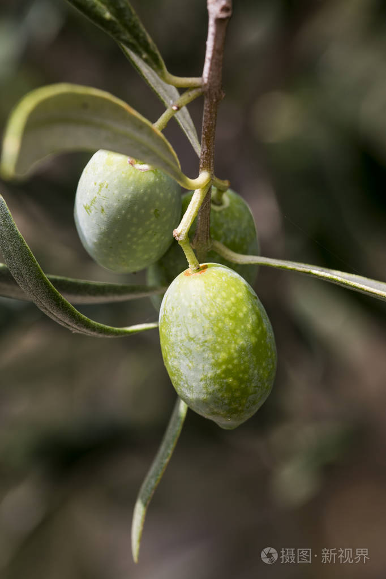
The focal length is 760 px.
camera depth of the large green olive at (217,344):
10.3cm
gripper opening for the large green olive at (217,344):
1.5cm
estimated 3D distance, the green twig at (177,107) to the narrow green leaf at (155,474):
6.1cm
